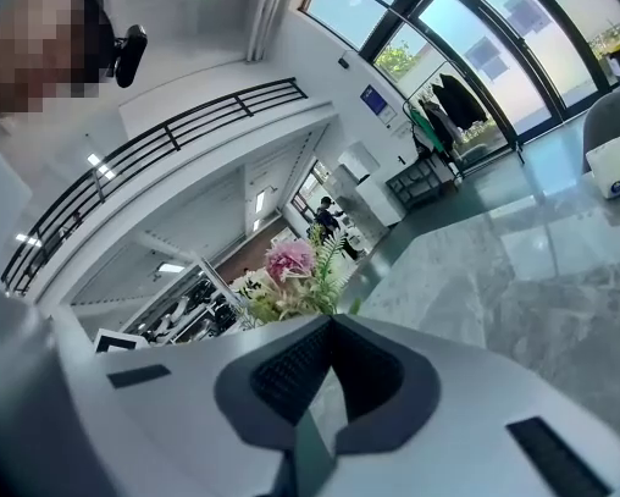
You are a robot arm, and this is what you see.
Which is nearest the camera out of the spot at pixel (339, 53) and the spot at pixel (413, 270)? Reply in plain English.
The spot at pixel (413, 270) is closest.
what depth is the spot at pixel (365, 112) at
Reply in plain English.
Estimated at 266 cm.
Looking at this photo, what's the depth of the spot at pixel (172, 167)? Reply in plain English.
Depth: 200 cm.
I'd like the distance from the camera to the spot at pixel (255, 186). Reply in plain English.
443 cm, roughly.
